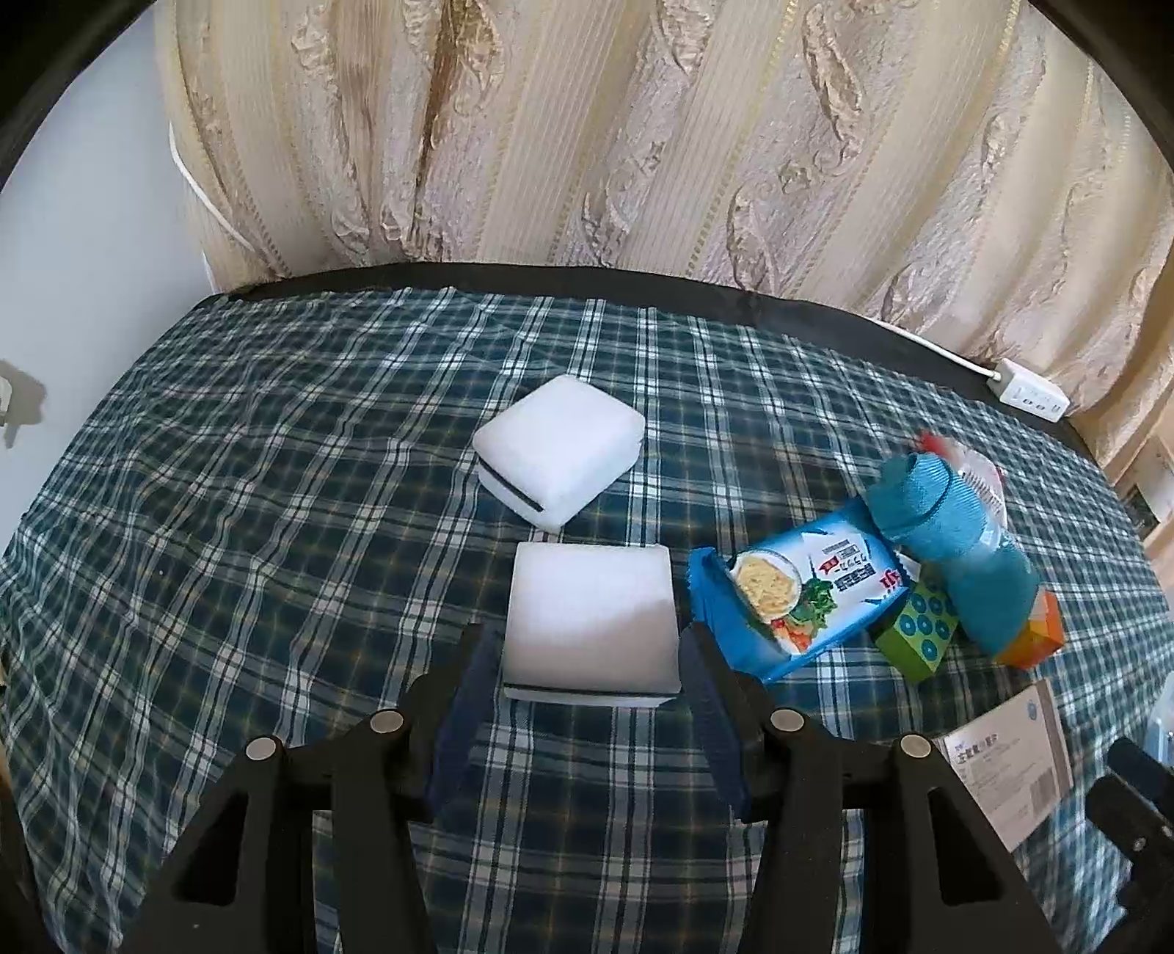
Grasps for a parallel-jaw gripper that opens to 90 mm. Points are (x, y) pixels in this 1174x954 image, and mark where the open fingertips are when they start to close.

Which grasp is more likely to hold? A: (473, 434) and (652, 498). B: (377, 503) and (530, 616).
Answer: A

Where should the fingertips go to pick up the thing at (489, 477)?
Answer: [[446, 455], [598, 551]]

